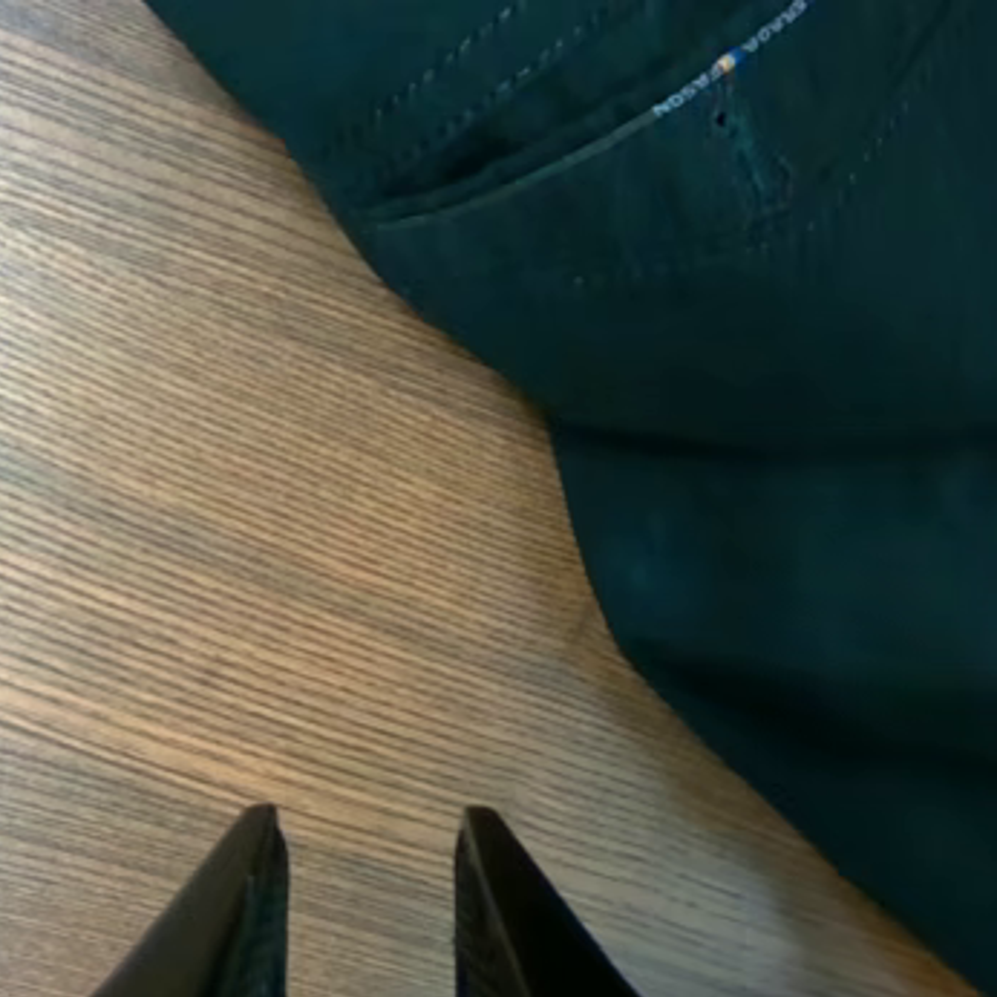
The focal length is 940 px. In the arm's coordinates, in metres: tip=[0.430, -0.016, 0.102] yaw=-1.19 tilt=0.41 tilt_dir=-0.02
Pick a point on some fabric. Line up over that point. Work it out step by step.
Fabric: pixel (860, 249)
Spot straight below the gripper: (288, 632)
Gap right in the picture ≈ 0.079 m
Gap up in the picture ≈ 0.072 m
Picture right, in the arm's axes = (cos(yaw), sin(yaw)) = (cos(-1.19), sin(-1.19)) = (0.372, -0.928)
Picture up, in the arm's axes = (-sin(yaw), cos(yaw)) = (0.928, 0.372)
Move = gap right * picture right + gap up * picture up = 0.079 * (0.372, -0.928) + 0.072 * (0.928, 0.372) = (0.096, -0.047) m
Target = tip + move = (0.430, -0.016) + (0.096, -0.047) = (0.526, -0.063) m
Distance to move = sqrt(0.096^2 + (-0.047)^2) = 0.107 m
Lined up to begin with (within 0.02 m)? 0.107 >= 0.02, so no
